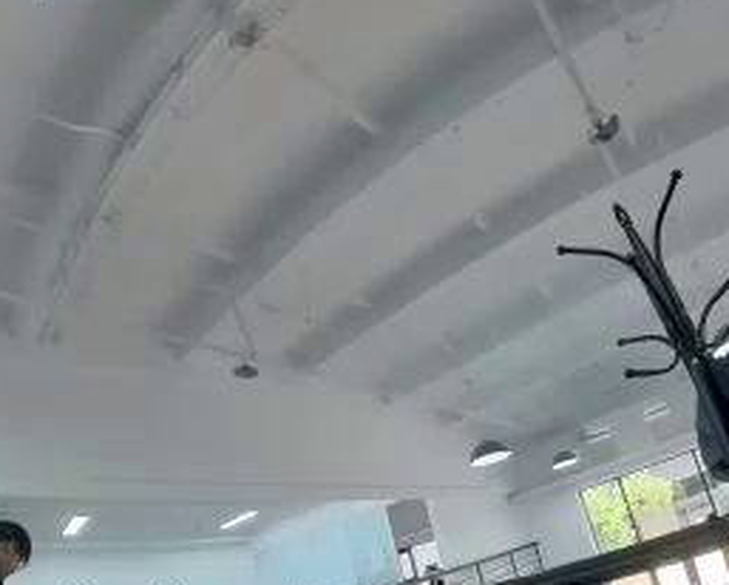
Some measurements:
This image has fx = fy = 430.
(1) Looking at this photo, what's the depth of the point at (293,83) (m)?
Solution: 2.63 metres
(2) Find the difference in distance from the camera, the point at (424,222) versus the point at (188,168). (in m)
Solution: 0.70 metres
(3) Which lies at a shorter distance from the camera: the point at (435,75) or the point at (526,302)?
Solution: The point at (435,75)
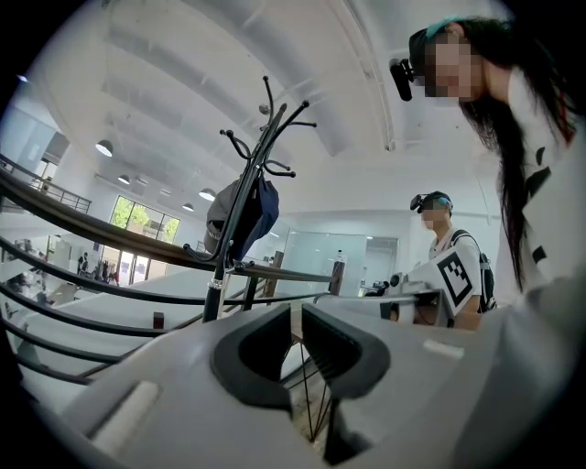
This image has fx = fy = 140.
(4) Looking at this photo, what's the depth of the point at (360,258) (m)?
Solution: 3.60 metres
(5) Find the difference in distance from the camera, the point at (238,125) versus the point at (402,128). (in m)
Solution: 0.93 metres
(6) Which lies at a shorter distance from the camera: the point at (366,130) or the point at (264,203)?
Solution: The point at (264,203)
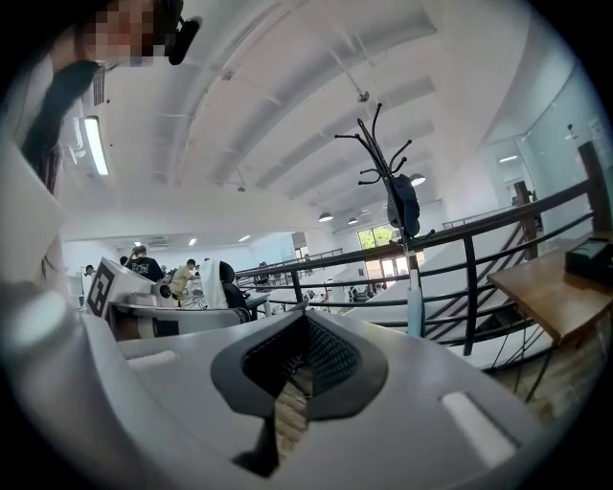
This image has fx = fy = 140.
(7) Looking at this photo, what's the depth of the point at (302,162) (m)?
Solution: 3.75 metres
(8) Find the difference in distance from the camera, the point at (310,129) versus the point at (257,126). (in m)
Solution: 0.42 metres
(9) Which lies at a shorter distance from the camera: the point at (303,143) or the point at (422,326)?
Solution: The point at (422,326)
